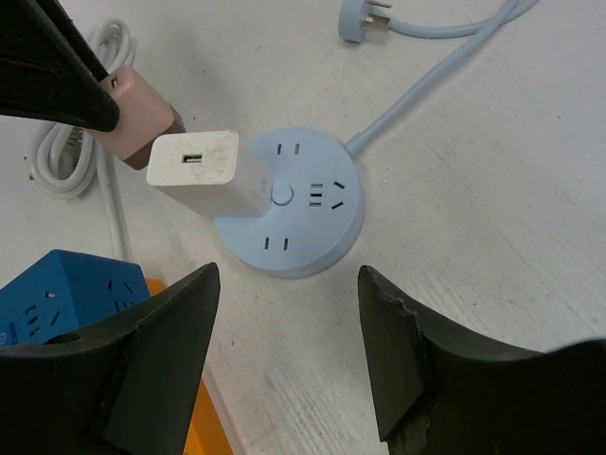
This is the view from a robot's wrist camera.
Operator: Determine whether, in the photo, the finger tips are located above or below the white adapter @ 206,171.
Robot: The finger tips appear below the white adapter @ 206,171 in the photo.
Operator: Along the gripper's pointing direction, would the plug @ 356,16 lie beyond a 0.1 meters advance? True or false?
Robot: true
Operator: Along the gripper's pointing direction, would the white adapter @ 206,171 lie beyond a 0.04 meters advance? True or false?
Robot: true
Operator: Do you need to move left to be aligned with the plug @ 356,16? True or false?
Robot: false
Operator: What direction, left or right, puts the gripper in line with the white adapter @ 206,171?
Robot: Left, judging by the image.
